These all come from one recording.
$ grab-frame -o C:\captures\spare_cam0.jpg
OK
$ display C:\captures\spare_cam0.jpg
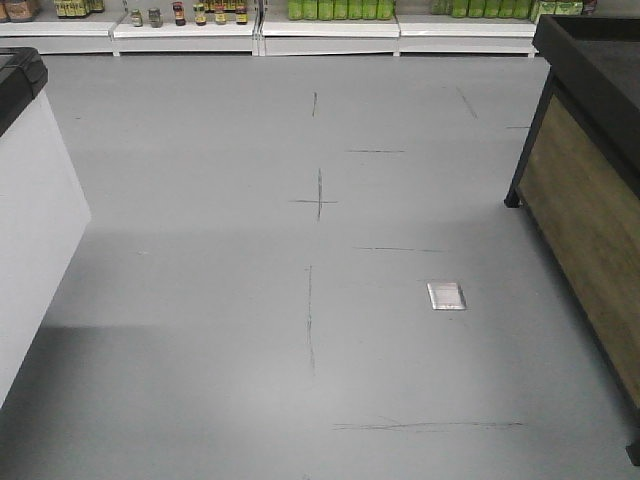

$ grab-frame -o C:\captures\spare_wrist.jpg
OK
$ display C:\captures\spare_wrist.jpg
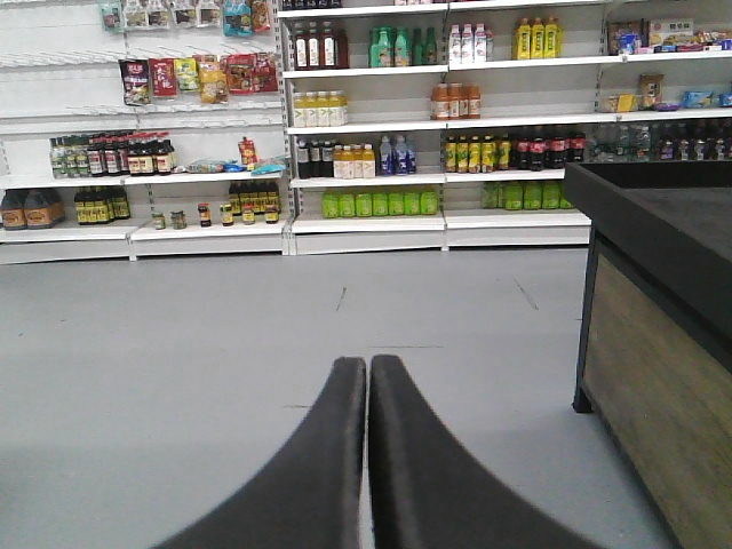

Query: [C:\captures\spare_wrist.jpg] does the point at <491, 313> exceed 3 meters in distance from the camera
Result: No.
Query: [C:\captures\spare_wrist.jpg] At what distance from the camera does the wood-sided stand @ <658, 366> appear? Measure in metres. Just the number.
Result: 1.17
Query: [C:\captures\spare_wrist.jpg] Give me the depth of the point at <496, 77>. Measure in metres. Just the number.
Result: 3.22
